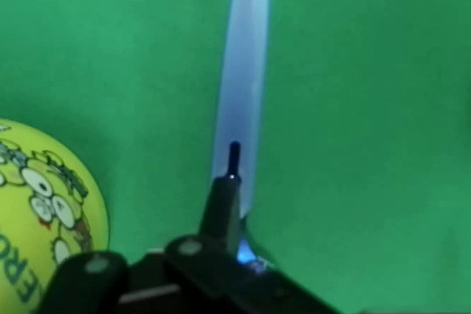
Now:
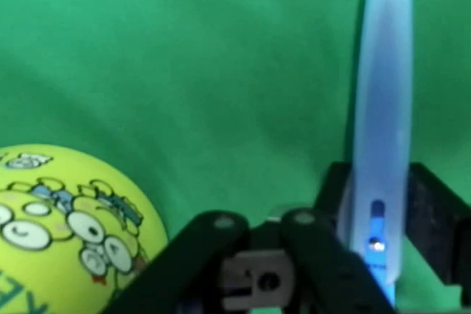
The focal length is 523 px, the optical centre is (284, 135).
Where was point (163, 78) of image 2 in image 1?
[121, 72]
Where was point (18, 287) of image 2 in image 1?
out of view
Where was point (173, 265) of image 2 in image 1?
on the gripper
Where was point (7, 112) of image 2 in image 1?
out of view
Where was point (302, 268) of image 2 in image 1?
on the gripper
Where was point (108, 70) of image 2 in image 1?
[73, 59]
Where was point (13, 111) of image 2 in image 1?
out of view
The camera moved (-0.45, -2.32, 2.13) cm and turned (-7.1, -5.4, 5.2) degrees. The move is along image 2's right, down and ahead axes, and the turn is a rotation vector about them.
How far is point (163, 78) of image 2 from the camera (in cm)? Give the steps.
Match in image 1: (121, 72)
Lens distortion: small
Without the rotation = (121, 72) rotated by (7.1, 5.4, -5.2) degrees = (163, 20)
Parallax in y = 20 − 78 = -58 px
Pixels from centre = 20 − 135 = -115 px
Depth = (focal length × move down − pixels from centre × move ahead) ÷ parallax = (523 × (-2.32) − (-115) × 2.13) ÷ (-58) = (-1213.36 − (-244.95)) ÷ (-58) = -968.41 ÷ (-58) = 16.7 cm
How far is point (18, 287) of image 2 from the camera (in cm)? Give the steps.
Match in image 1: out of view, so can't triangulate
Depth by eye ≈ 10.3 cm
